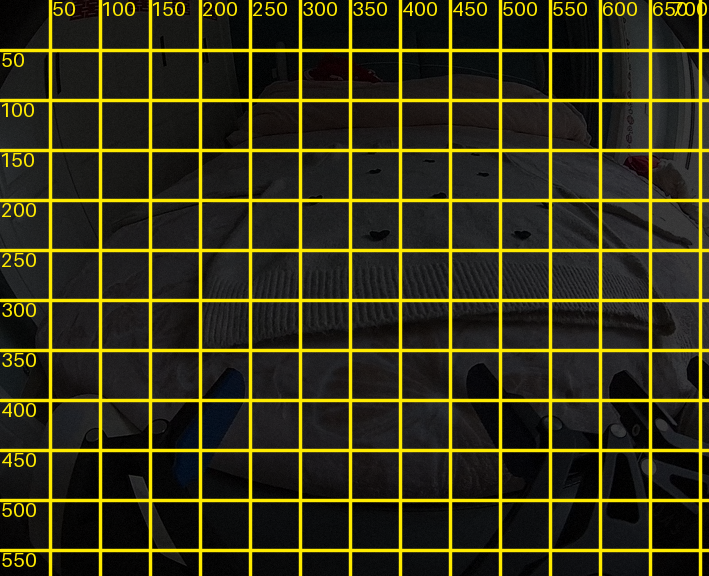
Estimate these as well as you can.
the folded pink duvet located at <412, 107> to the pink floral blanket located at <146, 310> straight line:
1.011 m.
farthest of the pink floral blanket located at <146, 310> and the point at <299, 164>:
The point at <299, 164>.
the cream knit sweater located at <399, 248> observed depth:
0.227 m.
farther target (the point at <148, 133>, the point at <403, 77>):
The point at <403, 77>.
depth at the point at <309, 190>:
0.359 m.
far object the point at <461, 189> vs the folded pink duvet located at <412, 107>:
The folded pink duvet located at <412, 107>.
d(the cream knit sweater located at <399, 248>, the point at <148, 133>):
1.440 m.
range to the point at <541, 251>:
0.209 m.
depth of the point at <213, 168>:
0.581 m.
